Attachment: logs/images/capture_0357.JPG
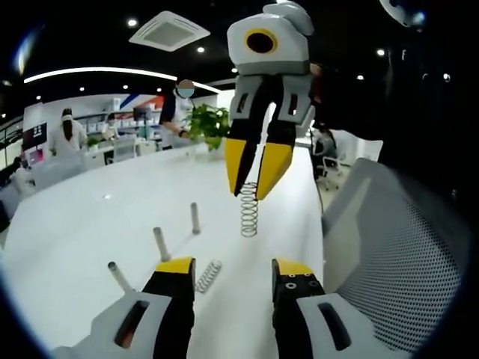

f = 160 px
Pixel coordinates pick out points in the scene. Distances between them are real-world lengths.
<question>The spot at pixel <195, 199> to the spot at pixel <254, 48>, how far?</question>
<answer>366 millimeters.</answer>
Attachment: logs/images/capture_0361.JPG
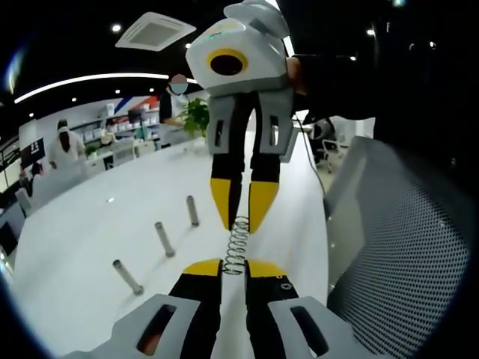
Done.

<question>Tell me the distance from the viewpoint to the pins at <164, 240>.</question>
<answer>196 millimeters.</answer>
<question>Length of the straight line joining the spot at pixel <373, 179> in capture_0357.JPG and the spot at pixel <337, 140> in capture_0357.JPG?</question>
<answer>3940 millimeters.</answer>
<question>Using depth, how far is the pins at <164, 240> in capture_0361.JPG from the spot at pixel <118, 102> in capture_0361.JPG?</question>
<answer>5137 millimeters.</answer>
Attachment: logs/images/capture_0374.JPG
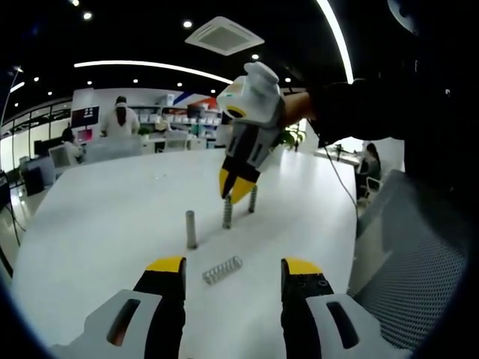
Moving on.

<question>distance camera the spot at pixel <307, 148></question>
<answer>4146 millimeters.</answer>
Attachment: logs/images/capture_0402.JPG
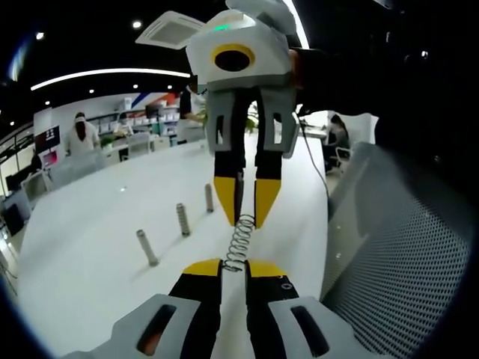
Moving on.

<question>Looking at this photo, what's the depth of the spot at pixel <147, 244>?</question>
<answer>172 millimeters.</answer>
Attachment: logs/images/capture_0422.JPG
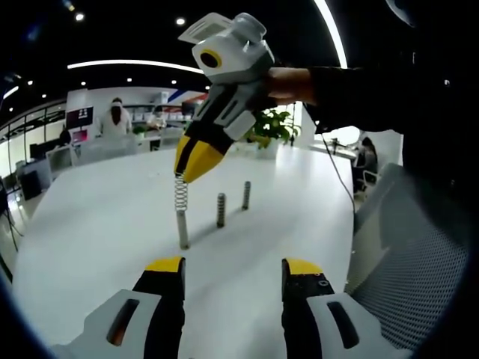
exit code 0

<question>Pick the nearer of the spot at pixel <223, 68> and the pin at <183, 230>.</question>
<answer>The spot at pixel <223, 68>.</answer>
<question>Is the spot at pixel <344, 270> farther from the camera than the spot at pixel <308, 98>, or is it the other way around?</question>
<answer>The spot at pixel <308, 98>.</answer>
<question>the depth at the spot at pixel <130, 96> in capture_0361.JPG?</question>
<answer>3428 millimeters.</answer>
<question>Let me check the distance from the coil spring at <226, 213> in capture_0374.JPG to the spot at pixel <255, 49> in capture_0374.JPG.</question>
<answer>3685 millimeters.</answer>
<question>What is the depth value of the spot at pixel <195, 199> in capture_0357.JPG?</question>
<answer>408 millimeters.</answer>
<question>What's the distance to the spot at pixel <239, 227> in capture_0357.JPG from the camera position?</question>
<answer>297 millimeters.</answer>
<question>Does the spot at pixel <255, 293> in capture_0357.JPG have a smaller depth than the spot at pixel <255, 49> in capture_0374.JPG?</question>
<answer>Yes.</answer>
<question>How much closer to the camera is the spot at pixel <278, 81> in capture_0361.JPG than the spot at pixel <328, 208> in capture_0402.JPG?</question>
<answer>232 millimeters.</answer>
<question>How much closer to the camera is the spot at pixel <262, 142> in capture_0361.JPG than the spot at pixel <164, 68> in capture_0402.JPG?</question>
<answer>2846 millimeters.</answer>
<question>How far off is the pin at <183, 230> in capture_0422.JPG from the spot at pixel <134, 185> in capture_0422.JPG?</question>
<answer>327 millimeters.</answer>
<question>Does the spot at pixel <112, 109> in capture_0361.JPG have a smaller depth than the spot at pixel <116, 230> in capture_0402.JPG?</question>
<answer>No.</answer>
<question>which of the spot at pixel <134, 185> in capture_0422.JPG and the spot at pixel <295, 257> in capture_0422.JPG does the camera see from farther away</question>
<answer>The spot at pixel <134, 185> in capture_0422.JPG.</answer>
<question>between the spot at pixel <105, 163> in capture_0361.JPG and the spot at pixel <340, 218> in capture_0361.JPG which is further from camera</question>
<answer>The spot at pixel <105, 163> in capture_0361.JPG.</answer>
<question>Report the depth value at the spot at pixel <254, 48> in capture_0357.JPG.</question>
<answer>104 millimeters.</answer>
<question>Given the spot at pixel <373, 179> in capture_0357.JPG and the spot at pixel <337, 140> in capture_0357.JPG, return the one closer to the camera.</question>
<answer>The spot at pixel <373, 179> in capture_0357.JPG.</answer>
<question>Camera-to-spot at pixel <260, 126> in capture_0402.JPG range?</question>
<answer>130 millimeters.</answer>
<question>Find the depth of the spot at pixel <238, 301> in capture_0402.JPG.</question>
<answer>141 millimeters.</answer>
